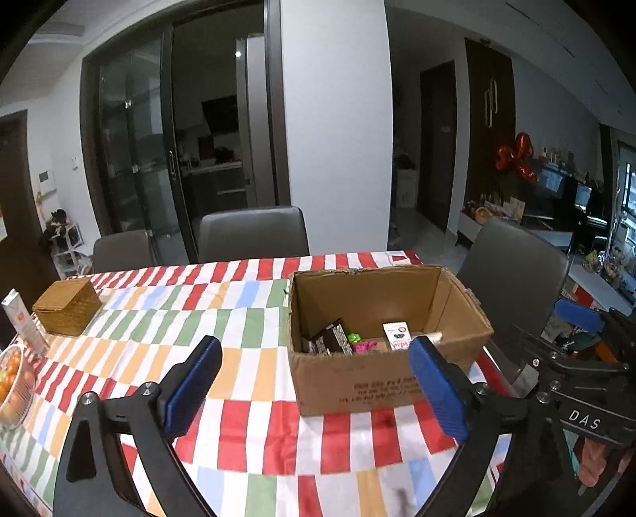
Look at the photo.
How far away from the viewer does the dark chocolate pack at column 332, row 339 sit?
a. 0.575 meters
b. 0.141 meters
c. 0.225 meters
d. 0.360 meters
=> d
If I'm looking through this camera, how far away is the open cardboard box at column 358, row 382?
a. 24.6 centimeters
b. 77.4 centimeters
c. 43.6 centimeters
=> a
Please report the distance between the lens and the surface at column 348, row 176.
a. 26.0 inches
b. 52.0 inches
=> b
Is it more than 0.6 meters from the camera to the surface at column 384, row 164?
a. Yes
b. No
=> a
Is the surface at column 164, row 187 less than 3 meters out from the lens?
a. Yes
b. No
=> a
